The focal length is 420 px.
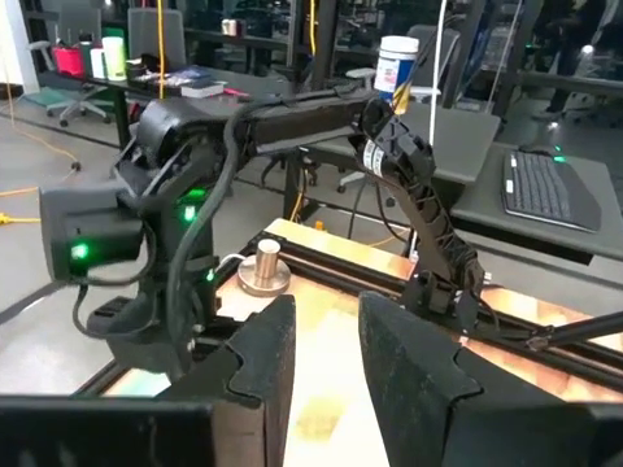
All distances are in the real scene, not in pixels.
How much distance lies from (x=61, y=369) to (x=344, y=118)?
65.74 inches

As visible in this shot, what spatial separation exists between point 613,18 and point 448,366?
3.96 meters

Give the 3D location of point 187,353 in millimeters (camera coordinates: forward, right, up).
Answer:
(321, -97, -94)

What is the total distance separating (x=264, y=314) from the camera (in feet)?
0.29

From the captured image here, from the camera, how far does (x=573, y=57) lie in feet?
10.70

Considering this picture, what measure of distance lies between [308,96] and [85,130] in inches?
166.92

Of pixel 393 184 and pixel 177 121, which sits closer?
pixel 177 121

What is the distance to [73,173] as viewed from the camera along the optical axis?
310.3 centimetres

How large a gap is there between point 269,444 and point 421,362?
0.03 m

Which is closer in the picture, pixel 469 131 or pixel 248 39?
pixel 469 131

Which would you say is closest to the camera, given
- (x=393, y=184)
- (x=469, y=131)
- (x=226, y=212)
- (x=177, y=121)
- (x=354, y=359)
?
(x=177, y=121)

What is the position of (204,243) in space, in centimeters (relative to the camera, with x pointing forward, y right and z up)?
(34.0, -8.8, -0.8)

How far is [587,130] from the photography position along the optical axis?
10.984 ft

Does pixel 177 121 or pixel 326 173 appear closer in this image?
pixel 177 121

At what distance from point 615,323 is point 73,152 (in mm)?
3842

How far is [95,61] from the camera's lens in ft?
7.59

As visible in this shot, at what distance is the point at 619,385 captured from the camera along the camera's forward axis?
66.0cm

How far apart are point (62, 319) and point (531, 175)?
1896 mm

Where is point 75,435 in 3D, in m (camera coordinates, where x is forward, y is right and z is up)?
(0.034, -0.020, -0.017)

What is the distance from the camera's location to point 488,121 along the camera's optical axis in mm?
1373

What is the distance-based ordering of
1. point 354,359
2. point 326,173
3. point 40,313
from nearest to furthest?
point 354,359 → point 40,313 → point 326,173

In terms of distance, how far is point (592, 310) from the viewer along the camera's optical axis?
2.28m

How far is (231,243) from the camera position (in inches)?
96.50
